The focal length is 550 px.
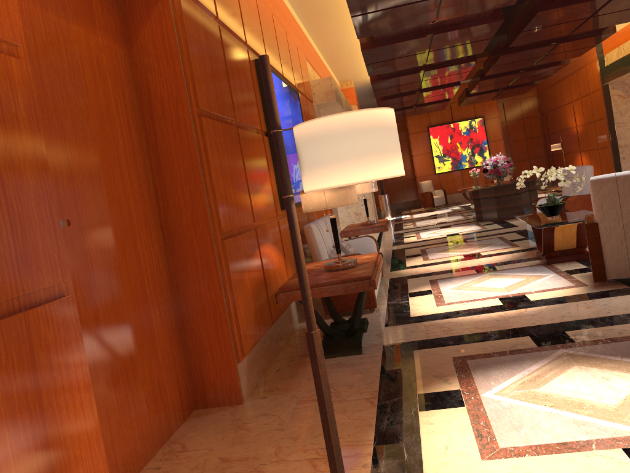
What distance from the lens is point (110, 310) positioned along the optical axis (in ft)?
9.00

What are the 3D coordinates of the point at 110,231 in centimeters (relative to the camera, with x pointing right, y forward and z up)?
(-108, 287, -9)

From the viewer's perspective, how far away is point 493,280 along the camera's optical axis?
5757mm

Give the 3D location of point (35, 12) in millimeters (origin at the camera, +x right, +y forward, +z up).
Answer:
(-1304, 2542, 941)

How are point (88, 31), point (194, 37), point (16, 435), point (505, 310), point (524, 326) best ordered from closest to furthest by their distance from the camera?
point (16, 435)
point (88, 31)
point (194, 37)
point (524, 326)
point (505, 310)

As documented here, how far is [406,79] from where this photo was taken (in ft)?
38.3

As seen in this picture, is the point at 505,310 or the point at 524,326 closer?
the point at 524,326

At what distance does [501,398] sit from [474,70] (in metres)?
15.9

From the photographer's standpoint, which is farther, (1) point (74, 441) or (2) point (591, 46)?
(2) point (591, 46)

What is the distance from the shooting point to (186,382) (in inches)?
136

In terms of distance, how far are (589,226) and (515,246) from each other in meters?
3.05

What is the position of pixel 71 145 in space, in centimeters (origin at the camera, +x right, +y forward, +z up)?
(-118, 265, 34)

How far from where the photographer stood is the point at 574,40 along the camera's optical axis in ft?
35.0

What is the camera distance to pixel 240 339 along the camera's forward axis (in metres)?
3.51

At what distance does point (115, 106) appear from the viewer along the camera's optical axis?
10.3 feet

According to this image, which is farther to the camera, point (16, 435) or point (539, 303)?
point (539, 303)

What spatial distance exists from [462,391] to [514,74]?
40.2 ft

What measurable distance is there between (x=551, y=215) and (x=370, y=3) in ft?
10.4

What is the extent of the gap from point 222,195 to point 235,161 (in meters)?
0.50

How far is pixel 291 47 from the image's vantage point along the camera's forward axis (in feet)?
24.9

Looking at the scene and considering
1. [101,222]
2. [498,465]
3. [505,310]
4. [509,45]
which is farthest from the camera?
[509,45]

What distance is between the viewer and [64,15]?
110 inches

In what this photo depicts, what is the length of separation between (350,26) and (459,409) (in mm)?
8646
